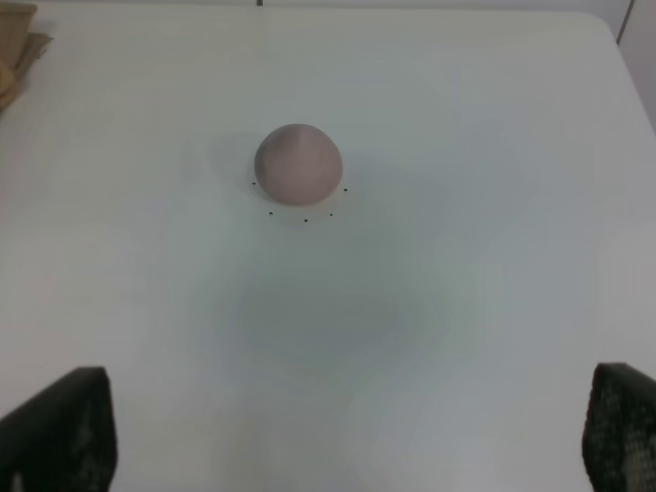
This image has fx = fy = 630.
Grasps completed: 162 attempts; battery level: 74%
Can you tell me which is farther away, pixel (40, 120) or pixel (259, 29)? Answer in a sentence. The more distant is pixel (259, 29).
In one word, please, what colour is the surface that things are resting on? White
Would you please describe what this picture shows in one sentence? A rounded, dull pink object sits on a pale, smooth surface with a few small black dots near it, while two dark gripper fingers show at the lower corners and something brown is partly visible at the upper left.
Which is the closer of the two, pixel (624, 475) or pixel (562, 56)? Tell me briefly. Pixel (624, 475), I think.
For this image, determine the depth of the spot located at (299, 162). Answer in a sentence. The camera is 467 millimeters from the spot located at (299, 162).
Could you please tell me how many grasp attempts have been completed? 162 grasp attempts have been completed.
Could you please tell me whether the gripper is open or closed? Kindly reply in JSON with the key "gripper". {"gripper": "open"}
